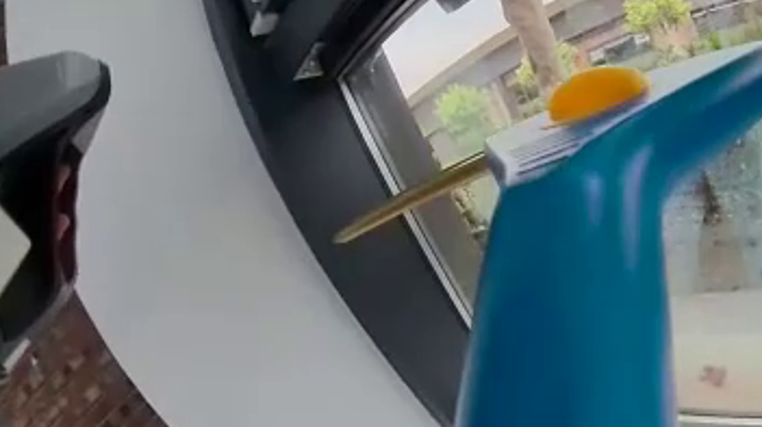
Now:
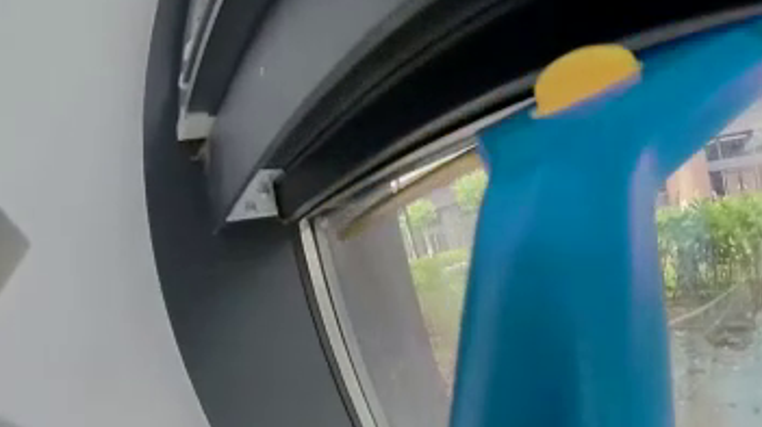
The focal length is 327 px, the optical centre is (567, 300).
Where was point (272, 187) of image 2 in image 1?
[318, 56]
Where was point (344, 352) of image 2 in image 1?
[380, 156]
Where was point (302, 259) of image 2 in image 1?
[343, 98]
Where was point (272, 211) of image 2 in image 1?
[319, 71]
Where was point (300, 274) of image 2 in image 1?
[344, 108]
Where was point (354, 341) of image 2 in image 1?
[386, 149]
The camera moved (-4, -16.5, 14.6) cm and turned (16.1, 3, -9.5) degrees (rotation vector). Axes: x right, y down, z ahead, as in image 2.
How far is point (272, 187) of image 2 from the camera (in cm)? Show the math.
In image 1: (318, 56)
Lens distortion: too large to triangulate
Depth by eye ≈ 19.7 cm
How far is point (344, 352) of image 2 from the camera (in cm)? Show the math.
In image 1: (380, 156)
Lens distortion: too large to triangulate
Depth by eye ≈ 26.0 cm
